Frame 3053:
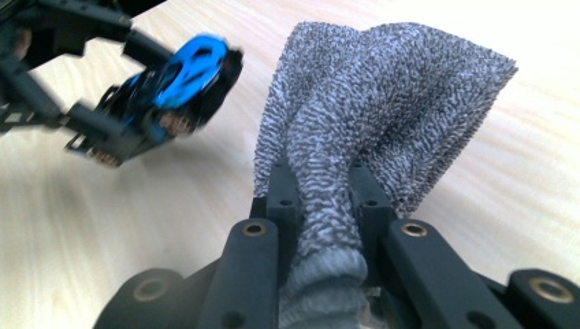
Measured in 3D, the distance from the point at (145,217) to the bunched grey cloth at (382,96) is 20.4 cm.
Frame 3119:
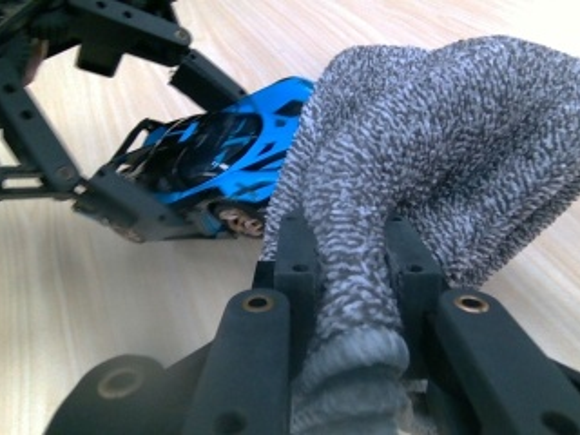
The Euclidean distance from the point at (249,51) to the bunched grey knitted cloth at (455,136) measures 30.0 cm.
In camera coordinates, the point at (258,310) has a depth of 6.8 cm.
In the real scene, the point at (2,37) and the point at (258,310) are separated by 14.7 cm, point to point.
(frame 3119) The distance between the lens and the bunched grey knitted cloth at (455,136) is 9.6 cm.
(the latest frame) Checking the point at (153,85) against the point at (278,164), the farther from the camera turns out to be the point at (153,85).
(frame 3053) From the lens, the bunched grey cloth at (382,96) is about 9.8 cm away.
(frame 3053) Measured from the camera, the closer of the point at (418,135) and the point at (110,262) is the point at (418,135).
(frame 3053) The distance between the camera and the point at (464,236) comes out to 17.5 cm.
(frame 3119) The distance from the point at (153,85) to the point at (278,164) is 26.6 cm.
